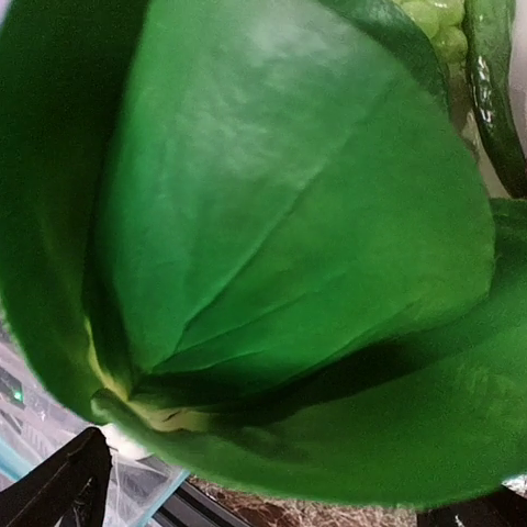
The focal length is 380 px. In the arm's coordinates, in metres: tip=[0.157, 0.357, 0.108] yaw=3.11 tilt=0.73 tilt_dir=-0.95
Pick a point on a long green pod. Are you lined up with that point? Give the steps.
Long green pod: at (488, 22)
Where the gripper would land, going straight down: (353, 388)
Error right in the picture ~ 0.085 m
Error up in the picture ~ 0.163 m
Picture right, in the arm's axes = (cos(yaw), sin(yaw)) = (cos(3.11), sin(3.11)) = (-1.000, 0.032)
Picture up, in the arm's axes = (-sin(yaw), cos(yaw)) = (-0.032, -1.000)
Move = error right * picture right + error up * picture up = 0.085 * (-1.000, 0.032) + 0.163 * (-0.032, -1.000) = (-0.090, -0.160) m
Goal = tip + move = (0.157, 0.357) + (-0.090, -0.160) = (0.067, 0.197) m
Distance to move = sqrt((-0.090)**2 + (-0.160)**2) = 0.184 m
Lined up (within 0.02 m)? 0.184 >= 0.02, so no
